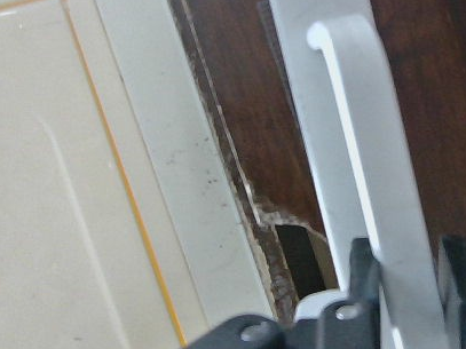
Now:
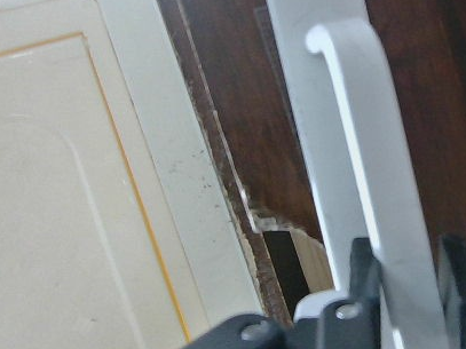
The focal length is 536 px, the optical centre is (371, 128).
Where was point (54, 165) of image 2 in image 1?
[27, 154]
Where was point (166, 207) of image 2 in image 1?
[163, 206]
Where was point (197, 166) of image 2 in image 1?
[200, 156]
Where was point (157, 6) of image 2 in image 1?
out of view
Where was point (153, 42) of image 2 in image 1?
[147, 6]
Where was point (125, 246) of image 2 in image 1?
[114, 252]
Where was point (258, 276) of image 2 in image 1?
[272, 289]
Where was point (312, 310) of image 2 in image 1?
moved
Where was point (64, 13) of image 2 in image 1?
out of view
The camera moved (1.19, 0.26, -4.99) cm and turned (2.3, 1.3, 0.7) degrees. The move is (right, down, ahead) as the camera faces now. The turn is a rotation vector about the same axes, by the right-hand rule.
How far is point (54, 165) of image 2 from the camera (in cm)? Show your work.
Same point in image 1: (27, 154)
Lens distortion: small
Corrected for the turn = (27, 154) rotated by (-2.3, -1.3, -0.7) degrees = (9, 181)
Disparity in x = 9 - 54 = -45 px
Pixels from centre = 9 - 371 = -362 px
Depth = (focal length · move right - pixels from centre · move ahead) / disparity = (536 · 1.19 - (-362) · (-4.99)) / (-45) = (637.84 - 1806.38) / (-45) = -1168.54 / (-45) = 26.0 cm
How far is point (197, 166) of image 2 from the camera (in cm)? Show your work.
Same point in image 1: (200, 156)
Lens distortion: small
Corrected for the turn = (200, 156) rotated by (-2.3, -1.3, -0.7) degrees = (186, 180)
Disparity in y = 180 - 166 = 14 px
Pixels from centre = 180 - 128 = 52 px
Depth = (focal length · move down - pixels from centre · move ahead) / disparity = (536 · 0.26 - 52 · (-4.99)) / 14 = (139.36 - (-259.48)) / 14 = 398.84 / 14 = 28.5 cm
